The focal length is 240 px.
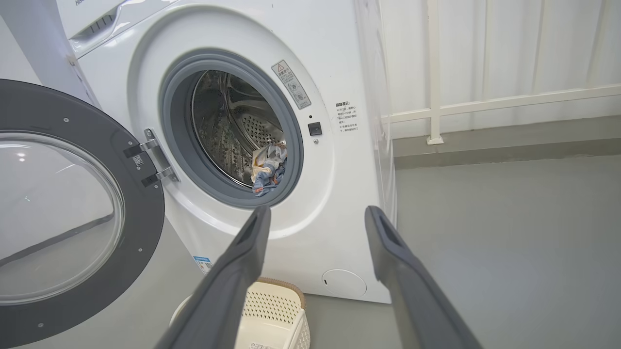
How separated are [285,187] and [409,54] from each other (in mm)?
852

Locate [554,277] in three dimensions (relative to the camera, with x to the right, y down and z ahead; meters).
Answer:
(0.538, 0.228, 0.494)

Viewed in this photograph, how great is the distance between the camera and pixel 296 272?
55.4cm

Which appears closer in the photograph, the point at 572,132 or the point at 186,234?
the point at 186,234

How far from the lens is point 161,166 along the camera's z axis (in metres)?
0.53

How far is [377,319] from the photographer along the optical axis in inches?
20.21

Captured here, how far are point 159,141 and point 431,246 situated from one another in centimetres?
74.8

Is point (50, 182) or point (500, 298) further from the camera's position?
point (500, 298)

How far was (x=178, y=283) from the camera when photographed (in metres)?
0.78

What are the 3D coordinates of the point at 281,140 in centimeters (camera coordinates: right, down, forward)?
(-8.9, -10.4, 74.2)

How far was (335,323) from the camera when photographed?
1.735 ft

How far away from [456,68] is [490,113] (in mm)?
272

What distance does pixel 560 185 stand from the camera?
767 millimetres

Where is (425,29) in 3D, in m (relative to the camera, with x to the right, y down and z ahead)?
(0.453, -0.569, 0.909)

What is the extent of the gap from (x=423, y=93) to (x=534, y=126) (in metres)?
0.52

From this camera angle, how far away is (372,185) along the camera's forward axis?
1.271ft

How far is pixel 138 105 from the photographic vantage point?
1.592 ft

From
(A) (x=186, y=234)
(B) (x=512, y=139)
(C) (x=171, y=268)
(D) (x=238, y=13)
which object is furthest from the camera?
(B) (x=512, y=139)

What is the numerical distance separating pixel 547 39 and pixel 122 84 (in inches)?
52.84

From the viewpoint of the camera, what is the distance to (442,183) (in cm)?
94.4

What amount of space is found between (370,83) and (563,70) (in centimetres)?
105.0

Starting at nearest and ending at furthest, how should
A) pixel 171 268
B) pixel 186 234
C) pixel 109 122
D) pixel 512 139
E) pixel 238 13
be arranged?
pixel 238 13 < pixel 109 122 < pixel 186 234 < pixel 171 268 < pixel 512 139

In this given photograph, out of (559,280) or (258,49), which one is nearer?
(258,49)
